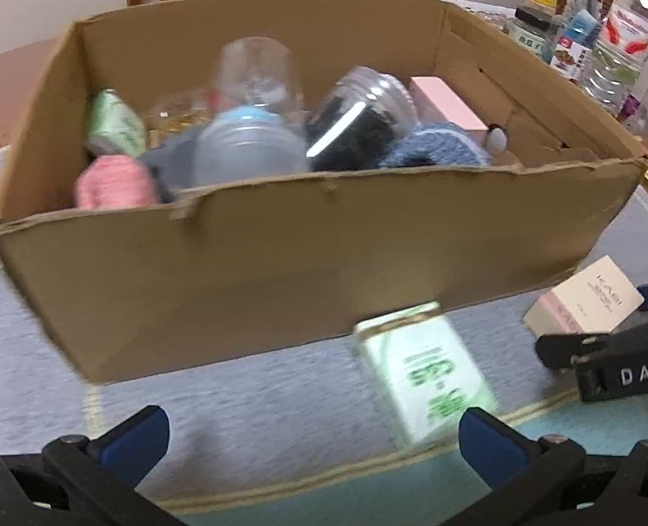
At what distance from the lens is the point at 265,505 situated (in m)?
0.164

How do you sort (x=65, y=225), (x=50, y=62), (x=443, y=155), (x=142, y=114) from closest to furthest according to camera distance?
(x=65, y=225) → (x=50, y=62) → (x=443, y=155) → (x=142, y=114)

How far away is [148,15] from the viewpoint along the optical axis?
0.257 metres

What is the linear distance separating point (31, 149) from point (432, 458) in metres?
0.216

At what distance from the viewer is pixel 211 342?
0.186 m

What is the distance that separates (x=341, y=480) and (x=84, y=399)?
0.124 meters

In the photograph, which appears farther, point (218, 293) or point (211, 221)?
point (218, 293)

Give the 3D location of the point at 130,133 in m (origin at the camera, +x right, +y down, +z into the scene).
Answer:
(-0.128, -0.089, 0.273)

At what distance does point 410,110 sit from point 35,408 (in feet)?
0.848

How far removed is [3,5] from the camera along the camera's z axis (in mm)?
775

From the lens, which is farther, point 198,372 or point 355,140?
point 355,140

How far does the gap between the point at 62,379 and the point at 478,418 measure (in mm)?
185

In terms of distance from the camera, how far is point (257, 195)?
0.421 feet

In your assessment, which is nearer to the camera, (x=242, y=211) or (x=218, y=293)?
(x=242, y=211)

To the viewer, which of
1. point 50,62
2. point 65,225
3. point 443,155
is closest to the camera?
point 65,225

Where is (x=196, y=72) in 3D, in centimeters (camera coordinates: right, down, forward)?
(-9.3, -14.3, 30.2)

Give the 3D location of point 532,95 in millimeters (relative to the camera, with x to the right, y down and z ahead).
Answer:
(138, -114, 263)

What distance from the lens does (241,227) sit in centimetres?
13.6

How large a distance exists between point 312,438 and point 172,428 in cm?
6.3

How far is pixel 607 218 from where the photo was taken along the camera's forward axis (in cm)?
21.4

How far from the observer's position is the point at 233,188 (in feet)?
0.407

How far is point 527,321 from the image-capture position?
0.238 meters

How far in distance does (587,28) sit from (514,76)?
284mm
